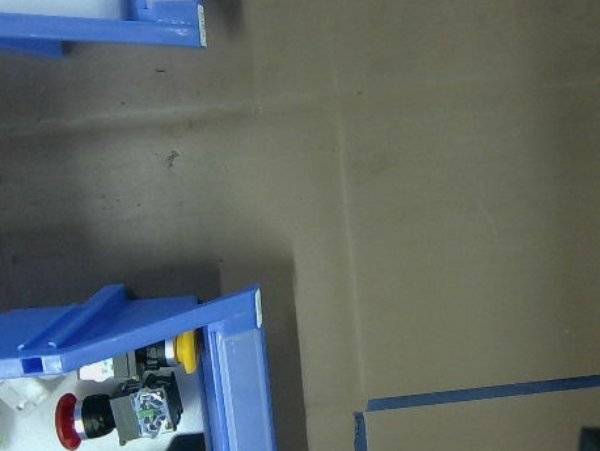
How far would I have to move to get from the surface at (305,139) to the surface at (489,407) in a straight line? It comes to 0.256 m.
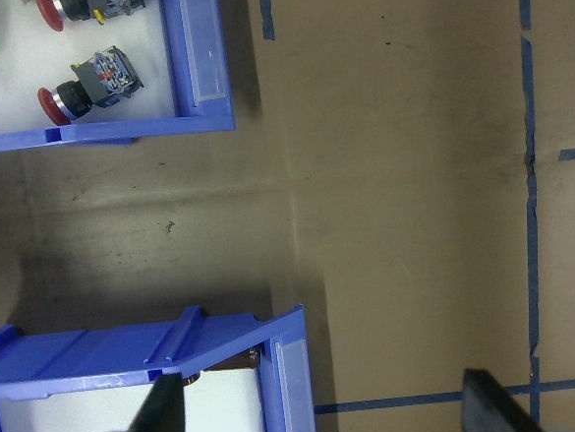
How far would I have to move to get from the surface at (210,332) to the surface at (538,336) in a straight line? It comes to 0.329 m.
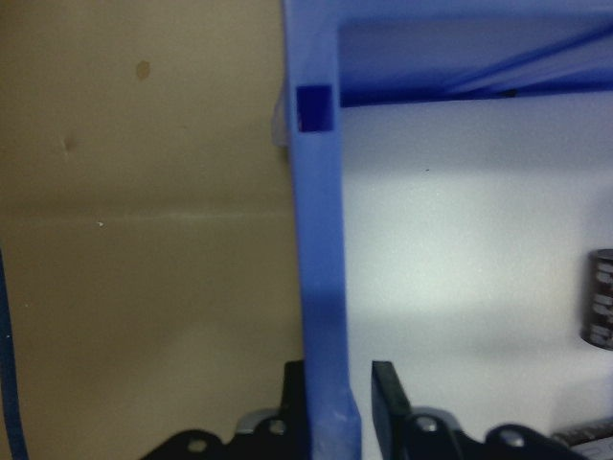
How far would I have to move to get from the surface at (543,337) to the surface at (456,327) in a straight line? It comes to 0.049 m.
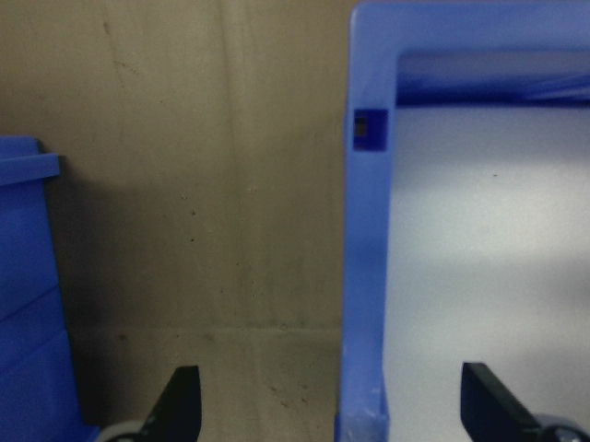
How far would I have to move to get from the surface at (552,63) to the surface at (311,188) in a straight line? It comes to 0.143 m.
